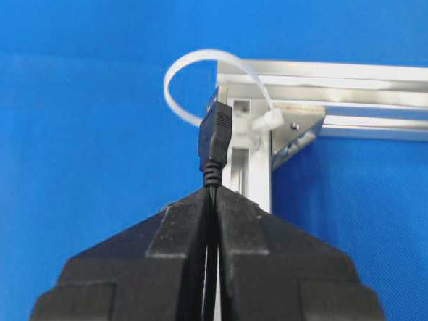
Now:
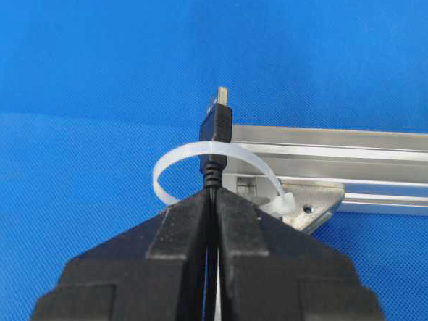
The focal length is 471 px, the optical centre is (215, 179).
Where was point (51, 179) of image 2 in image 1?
[71, 111]
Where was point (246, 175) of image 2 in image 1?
[242, 99]
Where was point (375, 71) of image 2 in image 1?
[358, 22]
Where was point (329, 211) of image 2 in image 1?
[312, 130]
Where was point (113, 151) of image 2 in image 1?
[125, 88]
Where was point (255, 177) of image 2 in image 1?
[249, 101]
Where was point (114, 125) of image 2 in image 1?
[126, 67]
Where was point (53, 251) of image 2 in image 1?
[74, 168]
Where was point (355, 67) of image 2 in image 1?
[340, 19]
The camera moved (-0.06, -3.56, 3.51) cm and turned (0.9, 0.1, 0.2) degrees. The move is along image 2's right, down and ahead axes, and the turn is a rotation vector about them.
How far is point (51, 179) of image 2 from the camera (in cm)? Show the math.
In image 1: (71, 111)
Lens distortion: small
Without the rotation = (71, 111) rotated by (-0.9, -0.1, -0.2) degrees = (70, 119)
Shift in y = 119 - 179 = -60 px
Pixels from centre = 119 - 179 = -60 px
Depth = (focal length * move down - pixels from centre * move ahead) / shift = (471 * (-3.56) - (-60) * 3.51) / (-60) = (-1676.76 - (-210.6)) / (-60) = -1466.16 / (-60) = 24.4 cm
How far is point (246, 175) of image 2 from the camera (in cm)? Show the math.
In image 1: (242, 99)
Lens distortion: small
Without the rotation = (242, 99) rotated by (-0.9, -0.1, -0.2) degrees = (241, 107)
Shift in y = 107 - 175 = -68 px
Pixels from centre = 107 - 179 = -72 px
Depth = (focal length * move down - pixels from centre * move ahead) / shift = (471 * (-3.56) - (-72) * 3.51) / (-68) = (-1676.76 - (-252.72)) / (-68) = -1424.04 / (-68) = 20.9 cm
